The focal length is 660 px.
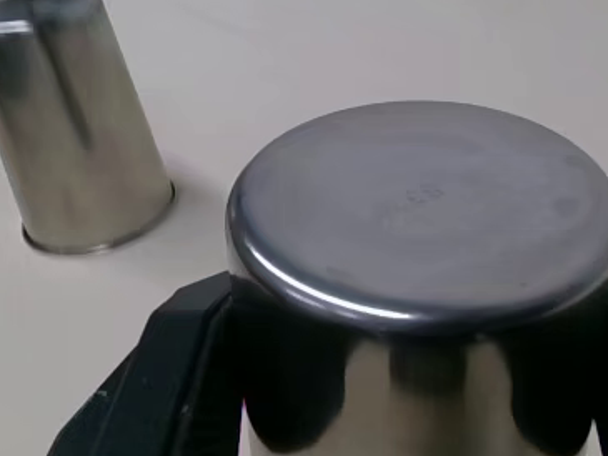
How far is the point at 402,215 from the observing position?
0.079 metres

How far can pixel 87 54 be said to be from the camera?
0.740ft

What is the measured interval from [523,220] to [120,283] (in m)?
0.185

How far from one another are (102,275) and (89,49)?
79mm

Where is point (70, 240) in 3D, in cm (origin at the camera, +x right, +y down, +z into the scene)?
(-8.7, 0.5, 25.0)

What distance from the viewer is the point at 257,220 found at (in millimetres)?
78

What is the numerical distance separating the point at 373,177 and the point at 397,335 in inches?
1.10

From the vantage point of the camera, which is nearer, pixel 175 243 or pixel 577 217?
pixel 577 217

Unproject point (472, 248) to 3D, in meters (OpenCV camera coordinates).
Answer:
(0.019, 0.002, 0.073)

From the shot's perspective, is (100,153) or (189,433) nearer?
(189,433)

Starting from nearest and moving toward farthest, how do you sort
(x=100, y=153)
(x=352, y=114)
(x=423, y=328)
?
(x=423, y=328) < (x=352, y=114) < (x=100, y=153)

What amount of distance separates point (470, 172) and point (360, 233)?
21mm

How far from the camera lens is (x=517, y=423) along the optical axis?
0.071 meters

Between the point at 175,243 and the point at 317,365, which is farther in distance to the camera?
the point at 175,243

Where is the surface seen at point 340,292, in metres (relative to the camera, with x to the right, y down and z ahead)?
(0.004, 0.007, 0.068)

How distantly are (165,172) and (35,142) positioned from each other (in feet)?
0.179

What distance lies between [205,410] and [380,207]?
3.1 cm

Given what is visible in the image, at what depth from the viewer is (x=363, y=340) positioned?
66 millimetres

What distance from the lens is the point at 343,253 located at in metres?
0.073

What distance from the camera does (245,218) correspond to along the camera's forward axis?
7.9 centimetres

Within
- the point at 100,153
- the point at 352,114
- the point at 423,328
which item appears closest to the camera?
the point at 423,328

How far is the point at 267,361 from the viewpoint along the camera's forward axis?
76 mm

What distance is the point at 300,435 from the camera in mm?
78
